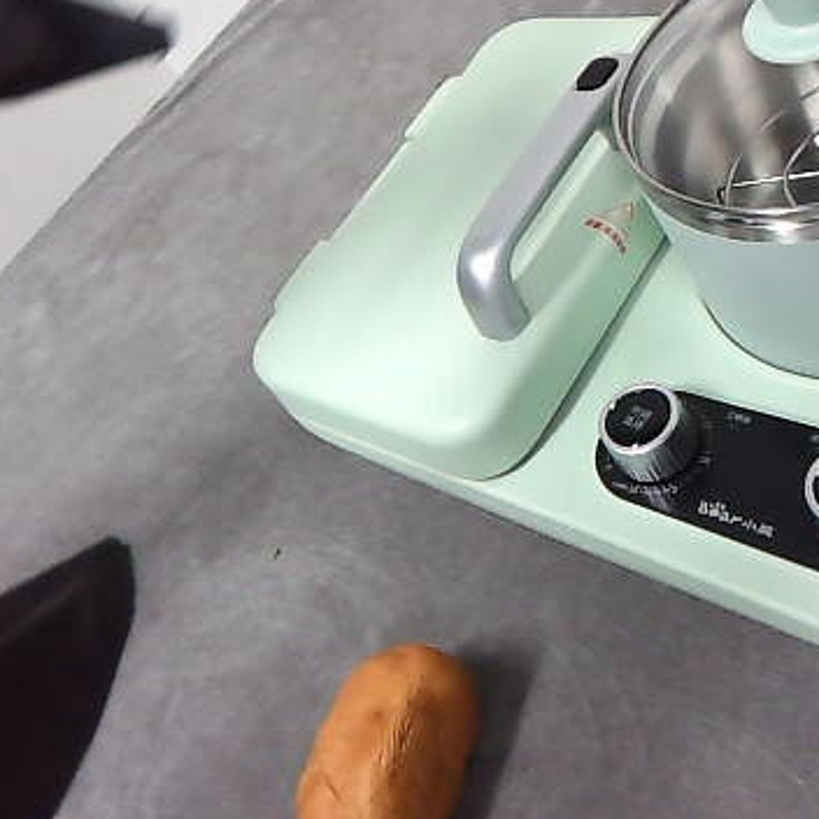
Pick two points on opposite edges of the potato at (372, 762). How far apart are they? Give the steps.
Real size ≈ 5.9 cm
Opposite edges: (313, 747), (461, 787)
Apparent size = √((461 - 313)² + (787 - 747)²) = 153 px
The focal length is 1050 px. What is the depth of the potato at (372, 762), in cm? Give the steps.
Depth = focal length · real size / apparent size = 1050 · 5.9 / 153 = 40.5 cm
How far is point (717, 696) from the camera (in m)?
0.392
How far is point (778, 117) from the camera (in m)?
0.385
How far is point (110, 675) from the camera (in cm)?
11.9
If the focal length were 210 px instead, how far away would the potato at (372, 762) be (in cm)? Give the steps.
Depth = focal length · real size / apparent size = 210 · 5.9 / 153 = 8.1 cm
